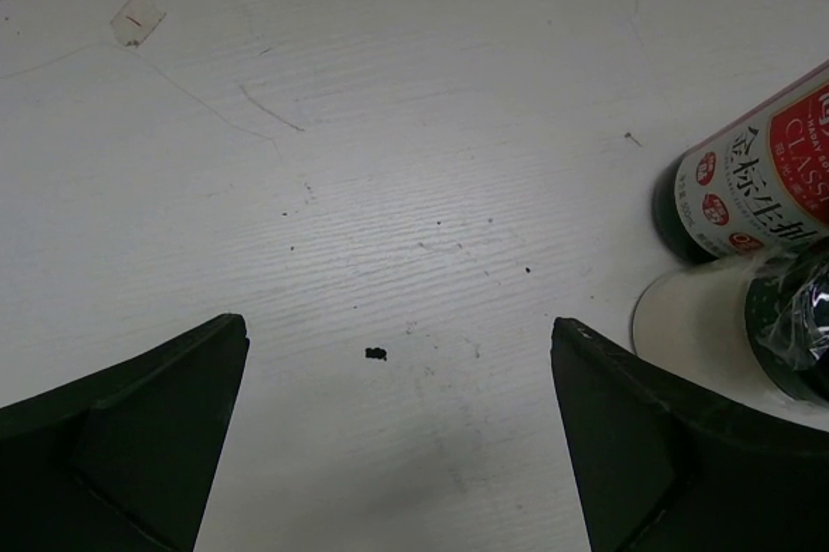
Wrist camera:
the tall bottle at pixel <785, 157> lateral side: right
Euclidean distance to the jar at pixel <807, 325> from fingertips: 5.0 inches
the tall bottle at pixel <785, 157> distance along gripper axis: 2.7 inches
